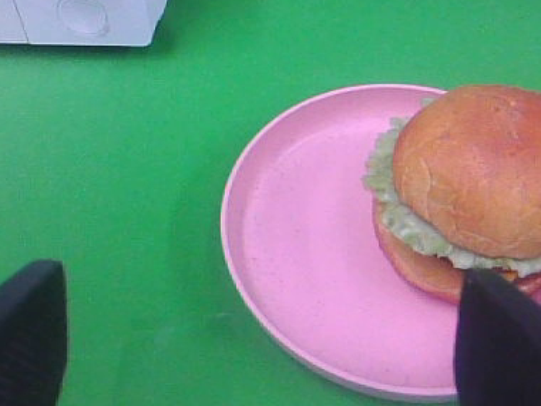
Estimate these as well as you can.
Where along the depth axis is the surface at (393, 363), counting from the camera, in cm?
38.0
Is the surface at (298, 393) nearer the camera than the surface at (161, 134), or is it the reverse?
surface at (298, 393)
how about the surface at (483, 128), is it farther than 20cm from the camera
Yes.
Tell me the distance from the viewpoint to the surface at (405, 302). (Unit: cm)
40.1
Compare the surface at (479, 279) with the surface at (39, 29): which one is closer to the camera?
surface at (479, 279)
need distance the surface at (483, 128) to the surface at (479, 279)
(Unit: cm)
24.6
